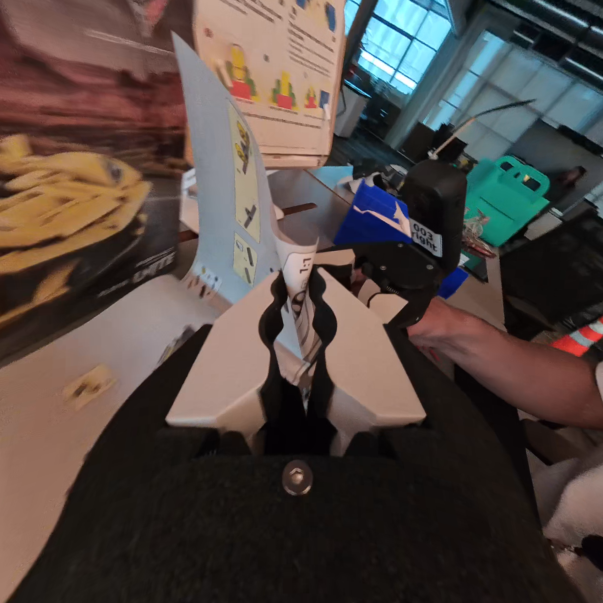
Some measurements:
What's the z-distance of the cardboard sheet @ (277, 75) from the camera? The cardboard sheet @ (277, 75) sits about 0.334 meters away.
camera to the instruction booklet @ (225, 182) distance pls Maybe 0.164 meters.
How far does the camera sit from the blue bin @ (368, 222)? Its depth is about 0.508 meters.
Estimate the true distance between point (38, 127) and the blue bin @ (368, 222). Looks like 0.467 meters.
